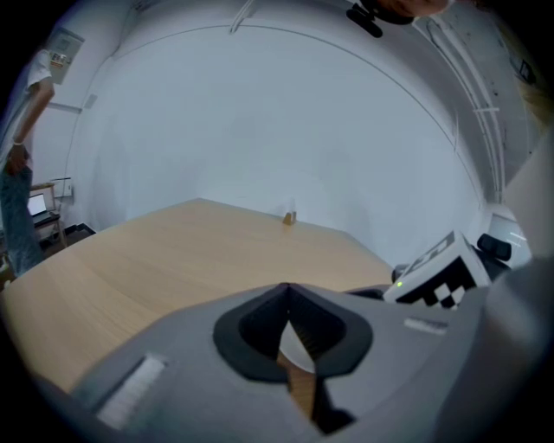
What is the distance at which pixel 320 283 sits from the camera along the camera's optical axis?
0.936ft

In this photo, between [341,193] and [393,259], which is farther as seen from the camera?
[393,259]

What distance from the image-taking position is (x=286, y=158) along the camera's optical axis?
0.651 m

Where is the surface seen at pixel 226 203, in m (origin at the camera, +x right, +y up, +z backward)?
(-0.294, 0.095, -0.687)

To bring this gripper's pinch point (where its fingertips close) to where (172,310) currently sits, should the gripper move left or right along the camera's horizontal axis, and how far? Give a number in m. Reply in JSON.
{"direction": "left", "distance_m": 0.159}

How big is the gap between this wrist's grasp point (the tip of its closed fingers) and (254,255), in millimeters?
230

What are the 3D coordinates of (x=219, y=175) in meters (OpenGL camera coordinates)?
(-0.322, 0.245, -0.642)

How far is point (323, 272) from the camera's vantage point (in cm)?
33.3

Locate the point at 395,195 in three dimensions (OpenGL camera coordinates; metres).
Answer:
(0.831, 0.180, -0.752)

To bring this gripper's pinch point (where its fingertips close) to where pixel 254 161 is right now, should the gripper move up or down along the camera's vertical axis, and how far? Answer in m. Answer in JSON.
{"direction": "up", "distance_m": 0.365}

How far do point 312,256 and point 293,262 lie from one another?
88 millimetres

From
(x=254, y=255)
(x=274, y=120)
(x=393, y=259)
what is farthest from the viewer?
(x=393, y=259)

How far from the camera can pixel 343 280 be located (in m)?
0.311

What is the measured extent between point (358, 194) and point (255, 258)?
73.8cm

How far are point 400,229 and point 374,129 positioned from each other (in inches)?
30.92

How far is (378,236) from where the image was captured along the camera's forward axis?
0.830 meters

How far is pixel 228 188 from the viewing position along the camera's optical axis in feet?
2.184

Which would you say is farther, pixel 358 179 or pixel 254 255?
pixel 358 179

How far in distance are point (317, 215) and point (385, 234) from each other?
0.601m

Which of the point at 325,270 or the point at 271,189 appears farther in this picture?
the point at 271,189

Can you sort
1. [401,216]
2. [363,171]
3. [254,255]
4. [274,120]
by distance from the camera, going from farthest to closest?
[401,216]
[363,171]
[274,120]
[254,255]

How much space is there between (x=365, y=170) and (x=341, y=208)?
290 millimetres

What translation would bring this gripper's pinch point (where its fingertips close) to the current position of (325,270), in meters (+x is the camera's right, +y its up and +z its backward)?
(0.122, -0.086, -0.233)

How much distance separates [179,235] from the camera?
29.4 centimetres

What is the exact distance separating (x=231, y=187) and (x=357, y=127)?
0.818 meters

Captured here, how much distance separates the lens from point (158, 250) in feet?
0.717

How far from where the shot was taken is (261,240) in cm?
41.3
